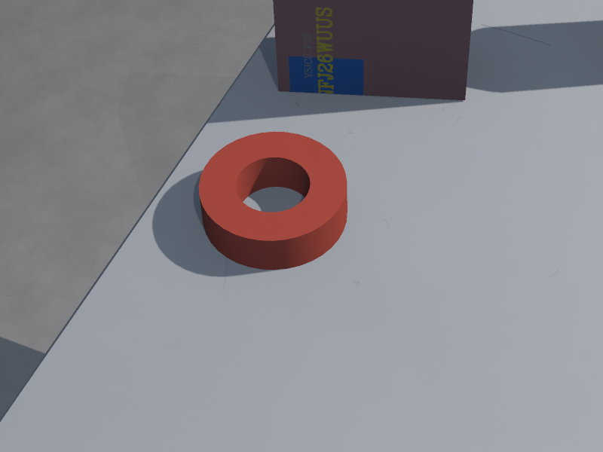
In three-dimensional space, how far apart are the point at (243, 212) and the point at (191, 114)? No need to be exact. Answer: ~1.4 m
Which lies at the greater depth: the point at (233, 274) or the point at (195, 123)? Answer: My answer is the point at (195, 123).
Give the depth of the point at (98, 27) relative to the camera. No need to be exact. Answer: Approximately 2.1 m.
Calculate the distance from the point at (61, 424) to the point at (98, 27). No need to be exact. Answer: Roughly 1.6 m.
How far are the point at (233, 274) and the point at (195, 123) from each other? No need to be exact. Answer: Best guess: 1.4 m.
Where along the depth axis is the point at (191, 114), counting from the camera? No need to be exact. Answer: The depth is 1.9 m.
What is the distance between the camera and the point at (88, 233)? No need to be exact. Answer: About 1.8 m.
